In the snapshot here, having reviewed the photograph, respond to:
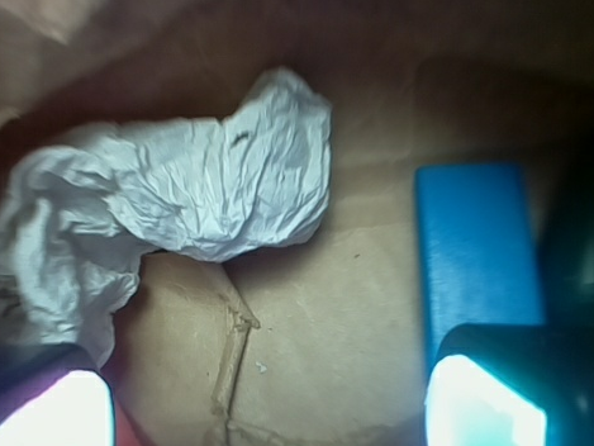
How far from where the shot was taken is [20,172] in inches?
3.44

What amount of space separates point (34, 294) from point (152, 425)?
5.6 cm

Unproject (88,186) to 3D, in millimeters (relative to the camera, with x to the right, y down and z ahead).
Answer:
(-49, -9, 93)

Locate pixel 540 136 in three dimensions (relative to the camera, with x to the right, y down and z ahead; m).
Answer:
(0.075, -0.027, 0.132)

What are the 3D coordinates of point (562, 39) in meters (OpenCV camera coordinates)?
(0.060, -0.041, 0.094)

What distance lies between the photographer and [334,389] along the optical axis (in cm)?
11.8

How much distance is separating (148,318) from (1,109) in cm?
7.7

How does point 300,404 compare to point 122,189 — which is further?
point 300,404

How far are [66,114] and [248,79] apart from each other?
0.167 ft

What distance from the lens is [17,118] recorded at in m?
0.080

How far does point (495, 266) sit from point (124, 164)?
9.8 cm

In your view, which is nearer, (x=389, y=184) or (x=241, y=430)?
(x=241, y=430)

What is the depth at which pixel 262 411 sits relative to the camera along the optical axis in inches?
4.60

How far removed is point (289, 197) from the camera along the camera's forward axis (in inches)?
4.27

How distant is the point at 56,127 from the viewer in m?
0.094

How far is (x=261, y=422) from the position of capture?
116 millimetres

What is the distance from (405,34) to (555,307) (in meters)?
0.079

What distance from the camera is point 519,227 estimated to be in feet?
0.387

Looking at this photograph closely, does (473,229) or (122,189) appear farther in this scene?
(473,229)

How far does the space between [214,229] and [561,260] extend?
0.088 metres

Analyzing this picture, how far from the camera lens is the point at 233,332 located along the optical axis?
124 millimetres
